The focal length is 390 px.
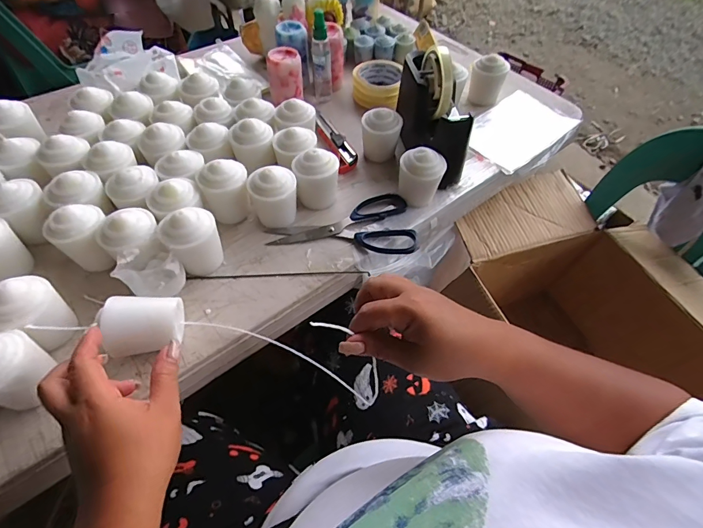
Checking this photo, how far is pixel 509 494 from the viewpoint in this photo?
21.8 cm

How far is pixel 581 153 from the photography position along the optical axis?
1837mm

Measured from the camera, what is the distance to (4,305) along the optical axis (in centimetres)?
34.1

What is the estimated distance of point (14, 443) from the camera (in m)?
0.34

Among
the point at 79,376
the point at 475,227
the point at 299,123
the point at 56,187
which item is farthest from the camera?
the point at 475,227

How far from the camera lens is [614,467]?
211mm

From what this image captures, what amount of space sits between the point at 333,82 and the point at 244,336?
476 millimetres

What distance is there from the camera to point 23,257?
42.9 centimetres

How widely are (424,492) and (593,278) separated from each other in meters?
0.64

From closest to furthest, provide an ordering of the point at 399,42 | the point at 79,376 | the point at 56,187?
the point at 79,376
the point at 56,187
the point at 399,42

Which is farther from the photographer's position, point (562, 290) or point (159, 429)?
point (562, 290)

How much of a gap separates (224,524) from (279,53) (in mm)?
615

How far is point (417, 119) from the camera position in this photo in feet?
1.78

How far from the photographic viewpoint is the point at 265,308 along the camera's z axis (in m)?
0.42

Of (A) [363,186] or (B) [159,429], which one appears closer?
(B) [159,429]

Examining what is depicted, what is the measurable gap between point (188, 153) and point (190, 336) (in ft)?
0.76

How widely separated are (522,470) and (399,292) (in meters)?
0.14

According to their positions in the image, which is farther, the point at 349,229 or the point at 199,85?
the point at 199,85

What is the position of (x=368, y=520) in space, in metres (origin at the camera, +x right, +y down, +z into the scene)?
(0.010, 0.154, 0.231)

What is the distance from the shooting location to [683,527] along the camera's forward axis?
18.6 centimetres

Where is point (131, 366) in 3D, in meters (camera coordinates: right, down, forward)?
(-0.221, 0.103, 0.387)

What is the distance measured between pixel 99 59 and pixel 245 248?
413mm

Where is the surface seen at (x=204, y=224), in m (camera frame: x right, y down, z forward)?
(-0.155, -0.042, 0.407)
